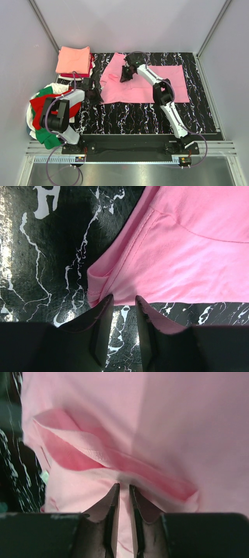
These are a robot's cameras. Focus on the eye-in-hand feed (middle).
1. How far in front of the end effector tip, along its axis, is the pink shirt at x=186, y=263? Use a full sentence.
The pink shirt at x=186, y=263 lies ahead of the gripper tips, along the gripper axis, by 1.3 inches.
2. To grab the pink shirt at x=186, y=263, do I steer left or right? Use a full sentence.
To reach the pink shirt at x=186, y=263, the hand has to go right.
